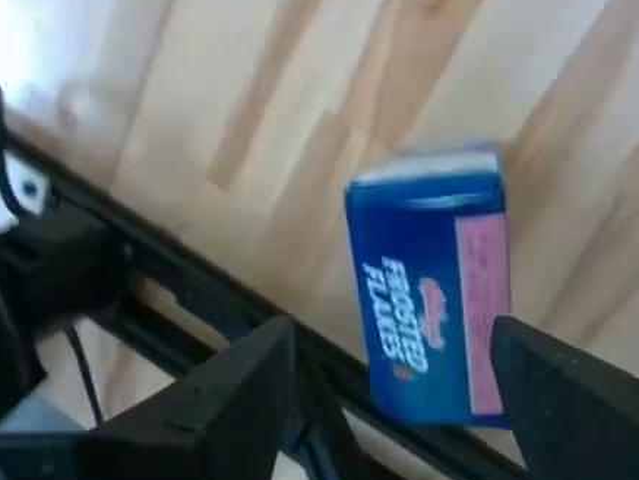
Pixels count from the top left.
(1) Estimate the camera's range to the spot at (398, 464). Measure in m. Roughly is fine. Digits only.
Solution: 0.28
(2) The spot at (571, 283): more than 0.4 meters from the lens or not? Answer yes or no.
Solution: No.
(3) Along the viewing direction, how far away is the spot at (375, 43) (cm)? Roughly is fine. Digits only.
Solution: 23
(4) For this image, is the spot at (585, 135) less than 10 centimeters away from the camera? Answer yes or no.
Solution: No.
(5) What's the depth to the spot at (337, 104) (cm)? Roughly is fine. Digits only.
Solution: 24
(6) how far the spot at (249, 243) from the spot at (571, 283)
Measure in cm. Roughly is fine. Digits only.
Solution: 18
